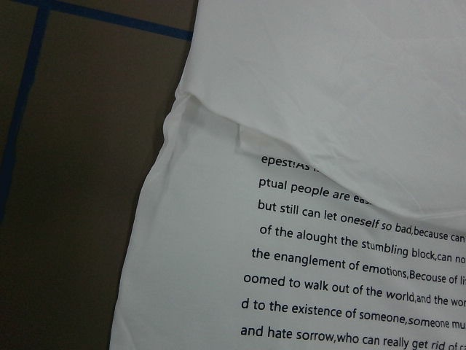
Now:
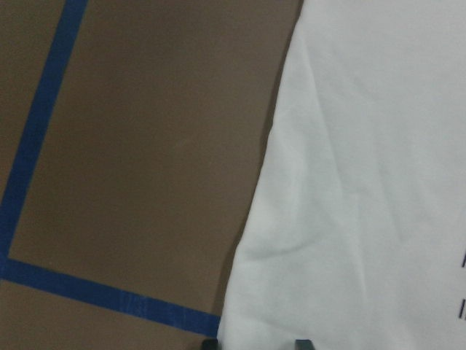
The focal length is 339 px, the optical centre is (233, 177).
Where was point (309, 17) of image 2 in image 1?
[122, 297]
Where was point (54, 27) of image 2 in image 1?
out of view
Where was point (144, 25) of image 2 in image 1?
[20, 323]
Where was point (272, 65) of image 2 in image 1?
[104, 329]
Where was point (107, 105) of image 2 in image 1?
out of view
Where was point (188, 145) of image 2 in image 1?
out of view
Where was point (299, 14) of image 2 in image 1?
[117, 295]
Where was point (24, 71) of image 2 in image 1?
out of view
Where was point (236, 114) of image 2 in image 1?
out of view
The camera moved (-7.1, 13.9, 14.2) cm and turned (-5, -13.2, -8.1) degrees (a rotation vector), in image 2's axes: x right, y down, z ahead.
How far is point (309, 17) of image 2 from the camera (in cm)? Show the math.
In image 1: (122, 297)
Lens distortion: small
With the camera's turn undone = (122, 297) rotated by (5, 13.2, 8.1) degrees = (193, 249)
Shift in y = 249 - 17 = 232 px
Pixels from centre = 249 - 177 = 72 px
Depth = (focal length × move down - pixels from centre × move ahead) / shift = (339 × 13.9 - 72 × 14.2) / 232 = (4712.1 - 1022.4) / 232 = 3689.7 / 232 = 15.9 cm
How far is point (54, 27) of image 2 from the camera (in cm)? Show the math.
In image 1: out of view, so can't triangulate
Depth by eye ≈ 15.7 cm
